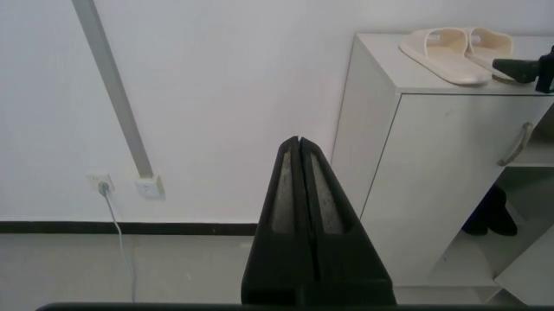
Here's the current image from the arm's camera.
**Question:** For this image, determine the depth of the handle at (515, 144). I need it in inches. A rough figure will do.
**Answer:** 18 in

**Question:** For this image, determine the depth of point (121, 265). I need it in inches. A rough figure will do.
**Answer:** 35 in

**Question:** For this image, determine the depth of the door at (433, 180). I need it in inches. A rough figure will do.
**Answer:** 20 in

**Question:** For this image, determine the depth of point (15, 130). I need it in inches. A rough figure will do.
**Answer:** 28 in

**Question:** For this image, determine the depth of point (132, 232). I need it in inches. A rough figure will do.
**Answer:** 38 in

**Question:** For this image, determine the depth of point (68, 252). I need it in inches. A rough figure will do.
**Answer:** 36 in

